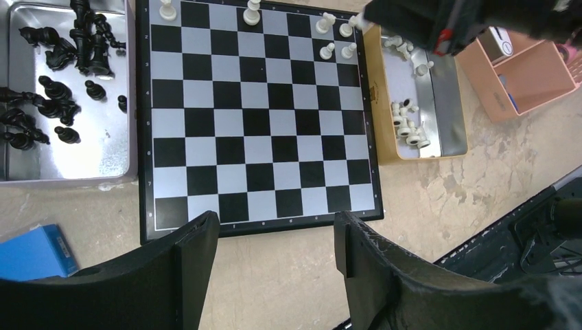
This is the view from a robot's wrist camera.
How far into the scene is point (566, 141), counting from the camera?
Answer:
20.7 inches.
Assess if point (156, 212) is at a larger distance from the camera than point (162, 263). True or false?
Answer:
True.
Is point (293, 19) or is point (429, 119) the farther one from the camera?
Answer:
Point (429, 119).
Would point (475, 30) be more than 20 inches from the camera in this shot? True or false?
Answer:
False.
How far is point (531, 29) from me, looking through this camera?
Answer:
7.5 inches.
If you measured straight from point (162, 263) to point (566, 141) with a ruler, what would you get?
Answer:
27.3 inches.
